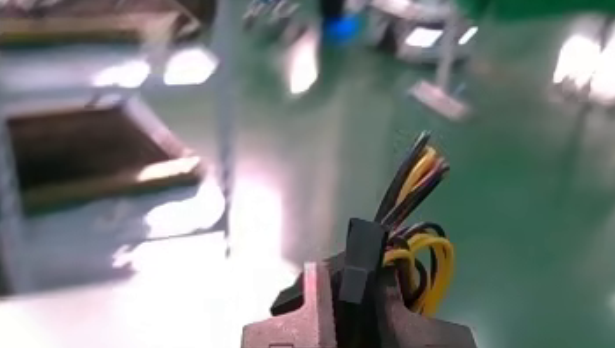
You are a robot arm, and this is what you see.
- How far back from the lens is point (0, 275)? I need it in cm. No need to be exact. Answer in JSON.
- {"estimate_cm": 216}
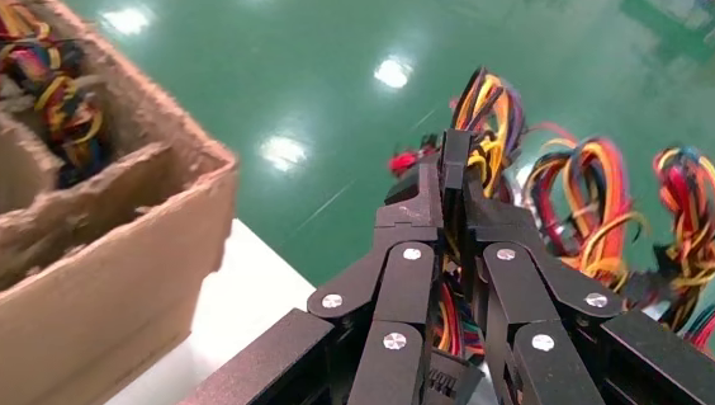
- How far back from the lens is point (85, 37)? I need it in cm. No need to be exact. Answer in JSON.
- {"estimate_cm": 49}
